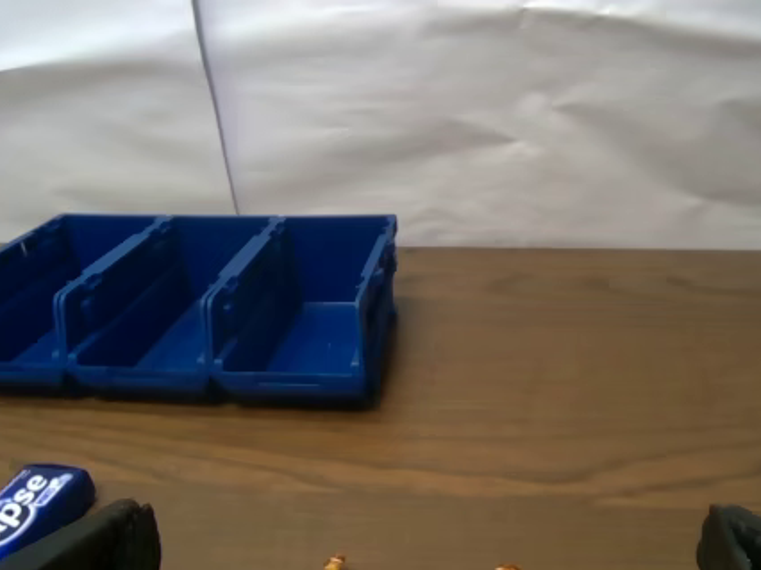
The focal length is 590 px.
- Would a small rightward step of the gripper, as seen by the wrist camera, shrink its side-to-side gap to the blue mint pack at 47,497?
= no
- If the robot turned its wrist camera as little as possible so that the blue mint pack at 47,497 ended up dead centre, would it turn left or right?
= left
